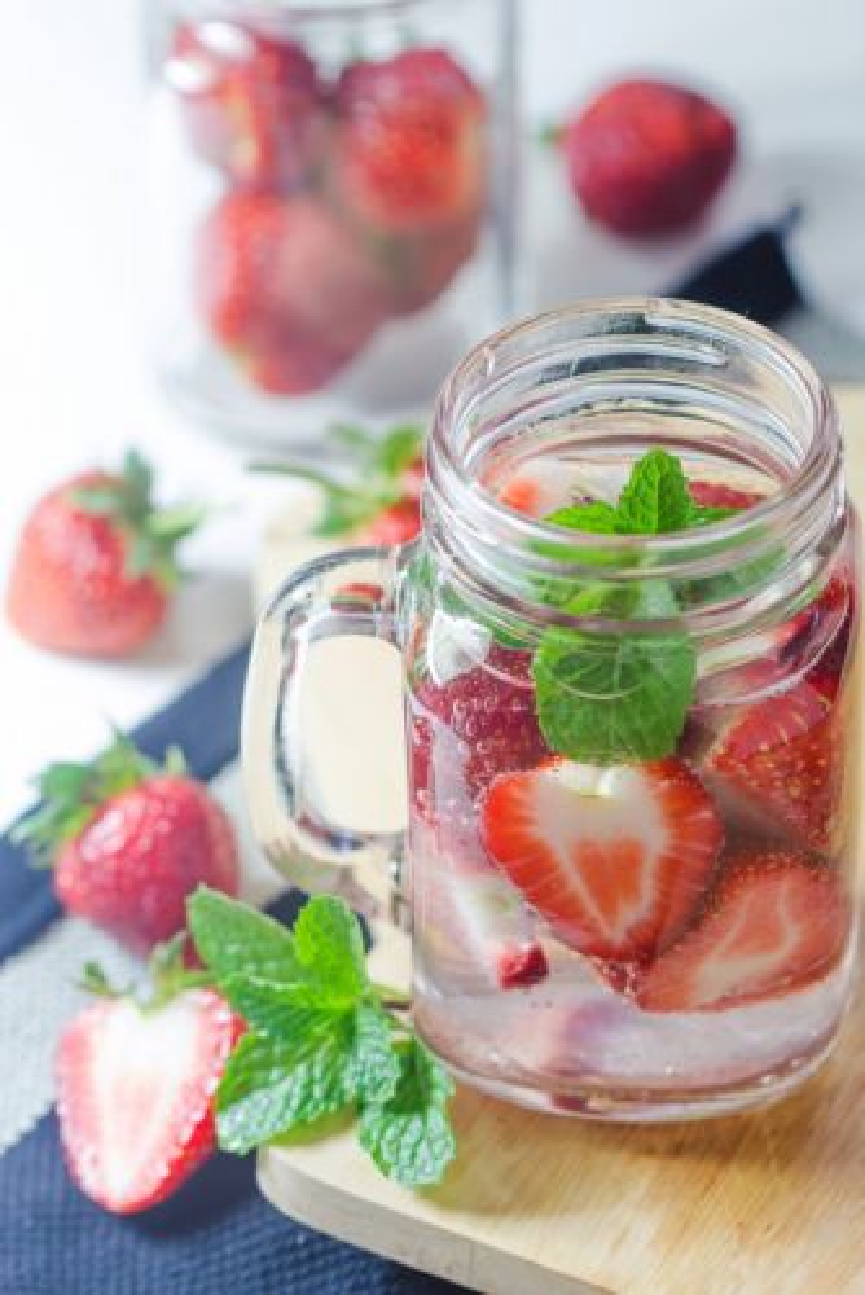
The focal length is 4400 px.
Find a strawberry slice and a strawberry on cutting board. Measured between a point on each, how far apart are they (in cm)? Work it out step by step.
Strawberry slice: at (607, 850), depth ≈ 71.3 cm
Strawberry on cutting board: at (141, 1089), depth ≈ 80.8 cm
Gap in the image plane ≈ 9.5 cm
Depth gap = 80.8 - 71.3 = 9.5 cm
Straight-line distance = √(gap in the image plane² + depth gap²) = √(9.5² + 9.5²) = 13.4 cm
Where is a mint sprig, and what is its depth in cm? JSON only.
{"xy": [625, 661], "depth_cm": 69.7}
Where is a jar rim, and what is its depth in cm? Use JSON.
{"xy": [661, 319], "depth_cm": 74.3}
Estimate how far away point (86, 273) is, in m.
1.042
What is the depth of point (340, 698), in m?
0.857
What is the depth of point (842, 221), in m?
1.019
